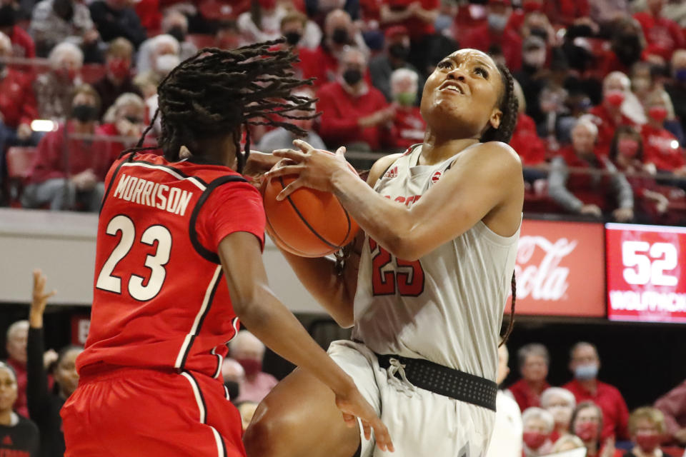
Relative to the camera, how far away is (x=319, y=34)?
723 inches

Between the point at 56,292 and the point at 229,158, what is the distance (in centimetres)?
868

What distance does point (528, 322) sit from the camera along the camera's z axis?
1626cm

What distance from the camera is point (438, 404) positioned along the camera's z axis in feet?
18.0

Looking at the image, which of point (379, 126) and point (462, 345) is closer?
point (462, 345)

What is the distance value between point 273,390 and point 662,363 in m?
13.3

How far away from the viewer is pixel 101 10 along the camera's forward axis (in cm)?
1730

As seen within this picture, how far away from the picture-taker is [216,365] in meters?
5.11

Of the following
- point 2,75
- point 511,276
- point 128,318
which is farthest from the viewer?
point 2,75

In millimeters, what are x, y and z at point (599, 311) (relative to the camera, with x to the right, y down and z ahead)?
(2067, 672, 15624)

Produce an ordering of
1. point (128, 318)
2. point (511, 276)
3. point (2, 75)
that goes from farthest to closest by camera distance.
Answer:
1. point (2, 75)
2. point (511, 276)
3. point (128, 318)

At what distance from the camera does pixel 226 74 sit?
5251 mm

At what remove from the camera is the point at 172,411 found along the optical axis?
15.9 feet

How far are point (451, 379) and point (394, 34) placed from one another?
12538mm

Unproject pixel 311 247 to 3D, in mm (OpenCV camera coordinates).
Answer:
(-94, 57, 5848)

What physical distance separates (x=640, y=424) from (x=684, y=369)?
4472mm

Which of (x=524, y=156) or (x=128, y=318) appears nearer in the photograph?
(x=128, y=318)

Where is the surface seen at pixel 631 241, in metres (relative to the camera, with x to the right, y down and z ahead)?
(2.32, 0.11, 15.61)

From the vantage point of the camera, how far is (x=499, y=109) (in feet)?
19.7

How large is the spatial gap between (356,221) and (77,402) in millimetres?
1058

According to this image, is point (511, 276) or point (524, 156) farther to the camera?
point (524, 156)

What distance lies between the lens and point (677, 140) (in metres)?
19.5

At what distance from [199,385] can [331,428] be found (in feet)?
1.66
